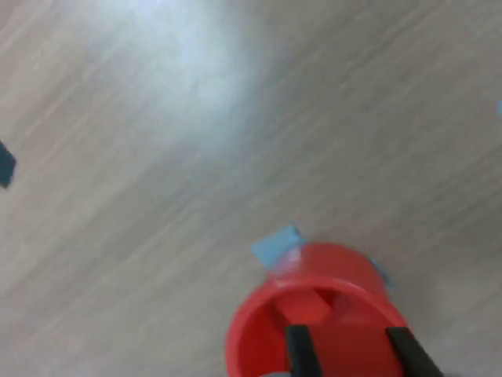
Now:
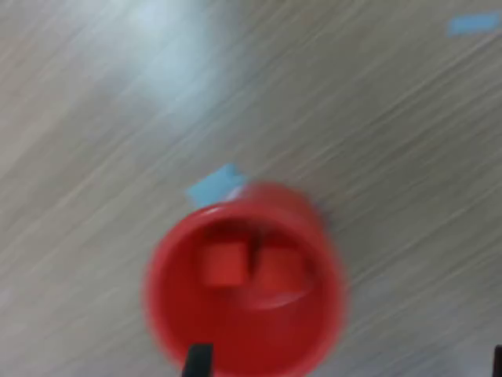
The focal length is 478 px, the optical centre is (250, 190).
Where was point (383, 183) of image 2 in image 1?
[440, 245]
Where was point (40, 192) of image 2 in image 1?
[113, 246]
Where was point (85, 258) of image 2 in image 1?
[152, 308]
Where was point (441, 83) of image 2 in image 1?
[497, 154]
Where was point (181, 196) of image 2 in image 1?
[245, 253]
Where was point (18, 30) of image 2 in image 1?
[99, 102]
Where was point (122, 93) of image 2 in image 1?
[193, 159]
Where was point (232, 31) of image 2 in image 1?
[297, 105]
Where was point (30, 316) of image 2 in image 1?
[99, 361]
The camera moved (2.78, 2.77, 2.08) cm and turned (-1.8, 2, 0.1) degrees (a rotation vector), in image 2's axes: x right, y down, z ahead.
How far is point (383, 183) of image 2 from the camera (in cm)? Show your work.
Match in image 1: (440, 245)
Lens distortion: small
Corrected for the turn = (440, 245) rotated by (1.8, -2, -0.1) degrees = (420, 229)
Shift in y = 229 - 183 = 46 px
Pixels from centre = 229 - 190 = 39 px
Depth = (focal length * move down - pixels from centre * move ahead) / shift = (478 * 2.77 - 39 * 2.08) / 46 = (1324.06 - 81.12) / 46 = 1242.94 / 46 = 27.0 cm
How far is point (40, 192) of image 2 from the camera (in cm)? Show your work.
Match in image 1: (113, 246)
Lens distortion: small
Corrected for the turn = (113, 246) rotated by (1.8, -2, -0.1) degrees = (95, 232)
Shift in x = 95 - 40 = 55 px
Pixels from centre = 95 - 250 = -155 px
Depth = (focal length * move right - pixels from centre * move ahead) / shift = (478 * 2.78 - (-155) * 2.08) / 55 = (1328.84 - (-322.4)) / 55 = 1651.24 / 55 = 30.0 cm
